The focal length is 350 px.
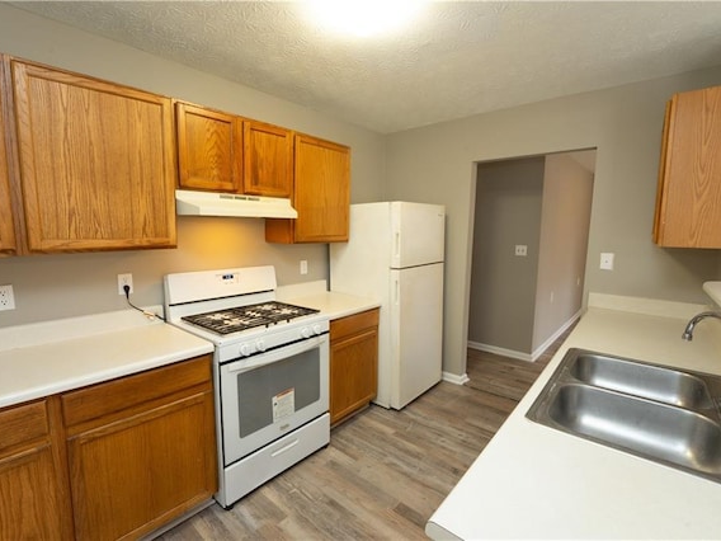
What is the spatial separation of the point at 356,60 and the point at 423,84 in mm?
570

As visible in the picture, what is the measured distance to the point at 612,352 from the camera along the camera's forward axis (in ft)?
5.47

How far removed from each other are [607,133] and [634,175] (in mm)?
341

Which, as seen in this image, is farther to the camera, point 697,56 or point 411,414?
point 411,414

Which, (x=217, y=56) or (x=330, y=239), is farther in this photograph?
(x=330, y=239)

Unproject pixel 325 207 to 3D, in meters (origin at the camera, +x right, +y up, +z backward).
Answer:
(-0.26, 0.47, -2.64)

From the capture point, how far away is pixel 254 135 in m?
2.15

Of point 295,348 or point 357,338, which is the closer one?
point 295,348

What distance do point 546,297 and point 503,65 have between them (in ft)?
9.56

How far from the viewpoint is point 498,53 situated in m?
1.96

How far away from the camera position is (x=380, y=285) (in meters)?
2.78

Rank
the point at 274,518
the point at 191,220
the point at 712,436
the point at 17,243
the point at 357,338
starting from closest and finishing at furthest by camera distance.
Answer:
the point at 712,436
the point at 17,243
the point at 274,518
the point at 191,220
the point at 357,338

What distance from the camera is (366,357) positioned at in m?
2.73

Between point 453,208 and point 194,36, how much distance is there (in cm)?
231

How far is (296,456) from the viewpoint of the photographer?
7.10ft

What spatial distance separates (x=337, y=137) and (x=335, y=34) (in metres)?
1.36

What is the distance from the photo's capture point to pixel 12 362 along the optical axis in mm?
1464

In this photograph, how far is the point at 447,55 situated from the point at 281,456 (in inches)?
97.7

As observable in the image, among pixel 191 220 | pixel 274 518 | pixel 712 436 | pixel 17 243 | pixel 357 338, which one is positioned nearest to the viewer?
pixel 712 436

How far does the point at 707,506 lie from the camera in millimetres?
766

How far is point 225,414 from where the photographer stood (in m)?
1.78

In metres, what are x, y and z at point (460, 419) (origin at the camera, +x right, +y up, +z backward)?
(0.77, -1.15, -2.74)

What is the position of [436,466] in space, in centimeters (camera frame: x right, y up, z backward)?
(47, -122, -220)
